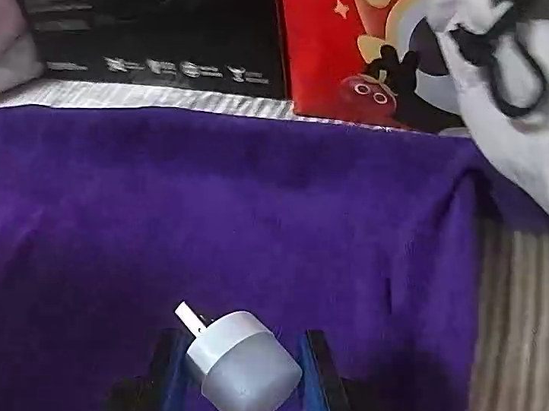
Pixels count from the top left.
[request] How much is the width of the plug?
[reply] 21 millimeters
